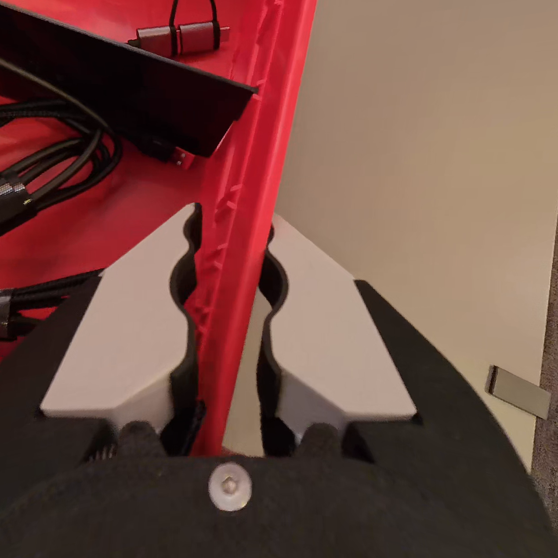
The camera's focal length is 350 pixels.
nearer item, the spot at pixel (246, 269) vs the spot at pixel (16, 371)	the spot at pixel (16, 371)
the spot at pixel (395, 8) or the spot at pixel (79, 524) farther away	the spot at pixel (395, 8)
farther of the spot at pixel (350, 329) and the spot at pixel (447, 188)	the spot at pixel (447, 188)
